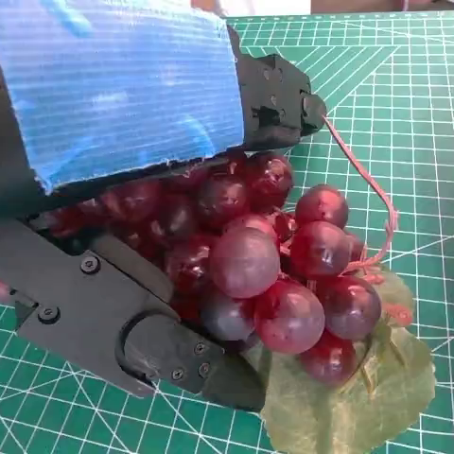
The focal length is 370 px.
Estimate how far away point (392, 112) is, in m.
0.193
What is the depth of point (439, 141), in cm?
17.7
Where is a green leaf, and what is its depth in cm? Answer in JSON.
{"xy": [311, 418], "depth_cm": 10.5}
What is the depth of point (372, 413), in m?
0.104
